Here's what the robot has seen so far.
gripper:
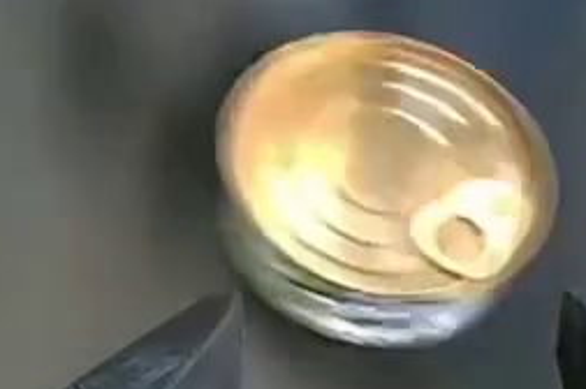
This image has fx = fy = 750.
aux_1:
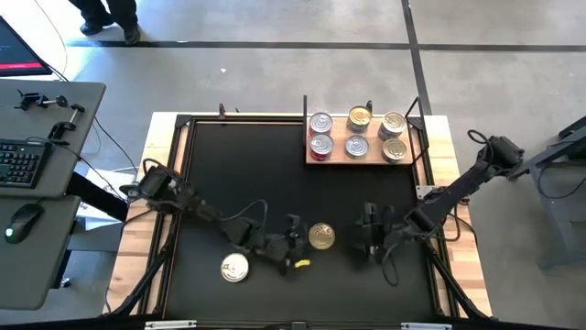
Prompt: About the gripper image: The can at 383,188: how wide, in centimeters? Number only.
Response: 8.8

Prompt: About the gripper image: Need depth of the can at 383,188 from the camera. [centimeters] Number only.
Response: 19.2

